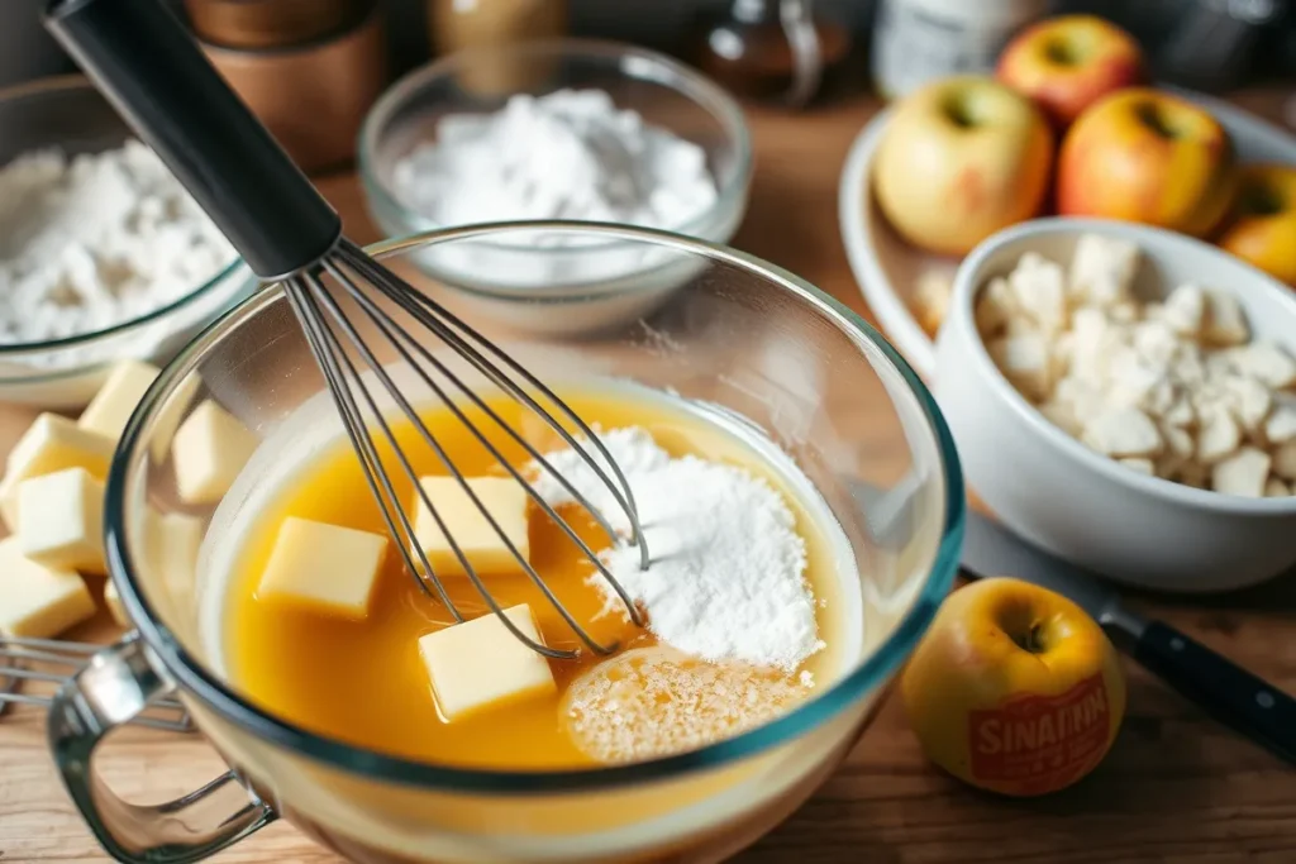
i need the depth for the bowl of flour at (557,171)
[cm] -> 79.2 cm
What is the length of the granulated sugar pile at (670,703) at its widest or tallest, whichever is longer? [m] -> 0.071 m
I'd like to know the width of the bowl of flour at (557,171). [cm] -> 16.5 cm
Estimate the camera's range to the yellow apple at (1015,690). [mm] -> 579 mm
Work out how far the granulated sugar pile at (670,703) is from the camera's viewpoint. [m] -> 0.548 m
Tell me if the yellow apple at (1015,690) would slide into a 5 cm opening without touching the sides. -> no
